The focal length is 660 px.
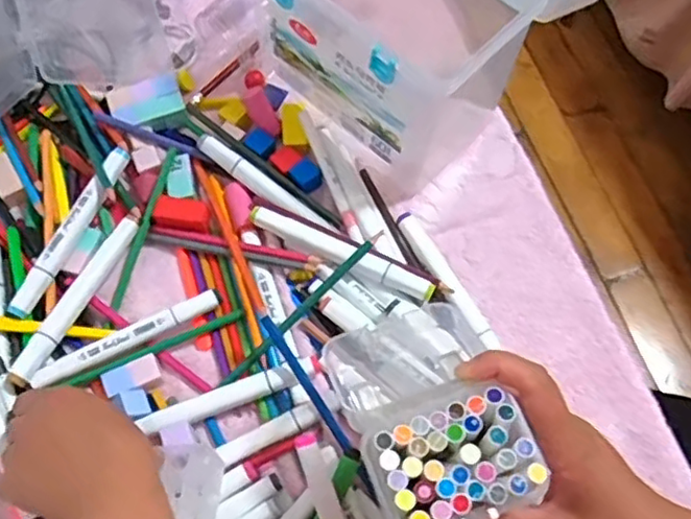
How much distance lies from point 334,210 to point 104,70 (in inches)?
9.27

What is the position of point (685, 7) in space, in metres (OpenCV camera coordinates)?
(0.499, -0.368, 1.009)

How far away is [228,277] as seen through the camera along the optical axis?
52.3 cm

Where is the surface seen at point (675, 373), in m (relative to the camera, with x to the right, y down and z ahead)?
(0.496, 0.172, 0.995)

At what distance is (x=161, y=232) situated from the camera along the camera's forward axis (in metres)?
0.535

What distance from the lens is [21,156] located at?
557 millimetres

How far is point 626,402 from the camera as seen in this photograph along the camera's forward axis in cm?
49.0

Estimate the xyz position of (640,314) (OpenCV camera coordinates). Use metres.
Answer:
(0.455, 0.086, 1.027)

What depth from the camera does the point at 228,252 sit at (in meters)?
0.518

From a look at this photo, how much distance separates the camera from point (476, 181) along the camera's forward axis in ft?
1.869

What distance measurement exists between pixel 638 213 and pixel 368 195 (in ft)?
2.364

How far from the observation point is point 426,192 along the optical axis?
561 mm

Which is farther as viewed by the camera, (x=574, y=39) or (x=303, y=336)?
(x=574, y=39)

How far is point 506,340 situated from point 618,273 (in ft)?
2.119

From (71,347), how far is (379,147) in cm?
28.5

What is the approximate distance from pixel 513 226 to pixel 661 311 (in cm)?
60.1

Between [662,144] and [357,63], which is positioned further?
[662,144]

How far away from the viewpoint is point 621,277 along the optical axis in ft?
3.489

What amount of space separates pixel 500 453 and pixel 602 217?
2.867 ft

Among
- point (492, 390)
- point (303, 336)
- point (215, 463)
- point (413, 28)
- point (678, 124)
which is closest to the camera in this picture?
point (492, 390)

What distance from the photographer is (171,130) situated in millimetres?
580

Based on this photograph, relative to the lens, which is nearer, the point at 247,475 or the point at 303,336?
the point at 247,475

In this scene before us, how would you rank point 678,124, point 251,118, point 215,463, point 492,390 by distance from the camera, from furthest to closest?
point 678,124, point 251,118, point 215,463, point 492,390
